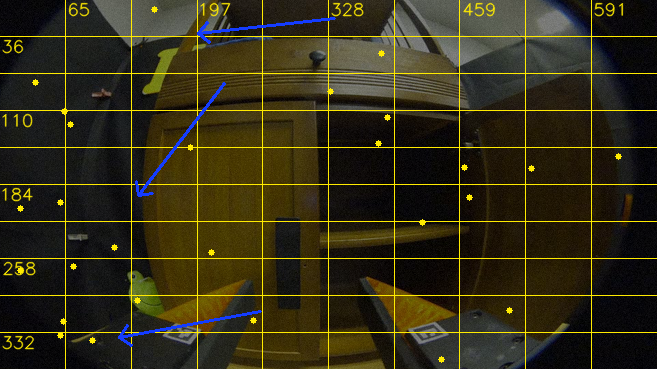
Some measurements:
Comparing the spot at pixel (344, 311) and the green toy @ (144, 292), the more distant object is the spot at pixel (344, 311).
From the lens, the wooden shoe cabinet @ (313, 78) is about 316 millimetres away.
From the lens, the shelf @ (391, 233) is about 328 millimetres away.
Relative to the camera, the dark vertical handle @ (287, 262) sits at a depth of 265 millimetres.
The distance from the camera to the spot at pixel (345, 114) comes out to 359 millimetres.
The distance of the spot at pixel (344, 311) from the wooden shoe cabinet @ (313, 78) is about 628 millimetres.
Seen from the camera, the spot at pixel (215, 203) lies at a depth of 291 millimetres.
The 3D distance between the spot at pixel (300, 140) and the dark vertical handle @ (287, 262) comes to 196 millimetres.
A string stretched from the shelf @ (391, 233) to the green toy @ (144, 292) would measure 595 millimetres.
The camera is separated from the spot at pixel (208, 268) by 284 millimetres.
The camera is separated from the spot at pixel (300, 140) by 312 millimetres.
